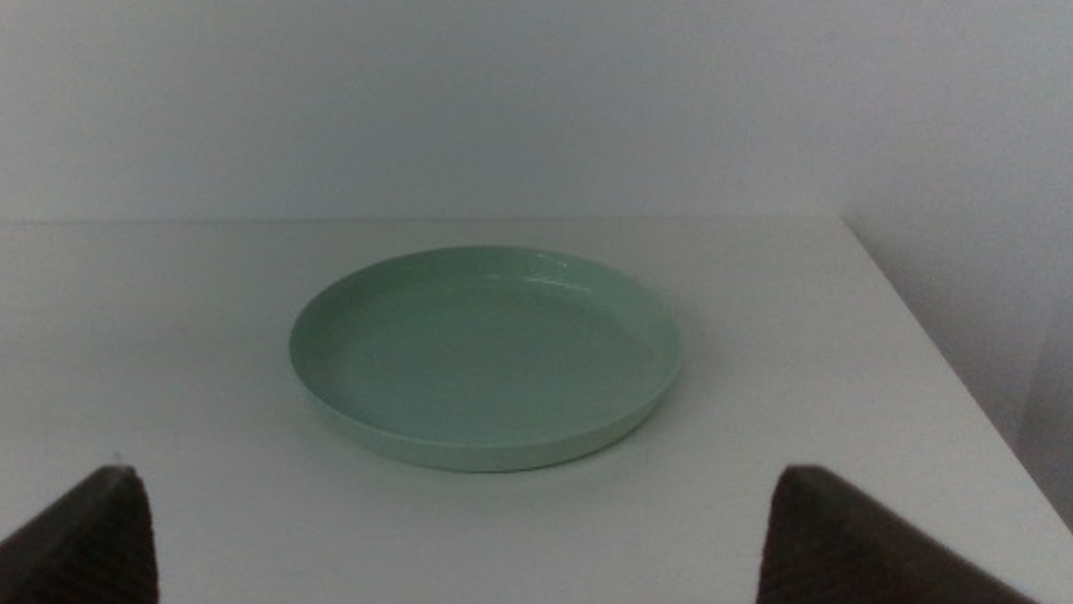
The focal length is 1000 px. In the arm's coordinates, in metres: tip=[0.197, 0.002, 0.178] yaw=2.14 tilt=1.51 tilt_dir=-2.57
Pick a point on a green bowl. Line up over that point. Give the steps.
Green bowl: at (487, 355)
Where the gripper would land: below the picture
Gap right in the picture ≈ 0.025 m
Gap up in the picture ≈ 0.345 m
Picture right, in the arm's axes = (cos(yaw), sin(yaw)) = (cos(2.14), sin(2.14)) = (-0.539, 0.842)
Picture up, in the arm's axes = (-sin(yaw), cos(yaw)) = (-0.842, -0.539)
Move = gap right × picture right + gap up × picture up = 0.025 × (-0.539, 0.842) + 0.345 × (-0.842, -0.539) = (-0.304, -0.165) m
Target = tip + move = (0.197, 0.002) + (-0.304, -0.165) = (-0.107, -0.163) m
Distance to move = √((-0.304)² + (-0.165)²) = 0.346 m
Already lined up (within 0.02 m)? 0.346 ≥ 0.02, so no
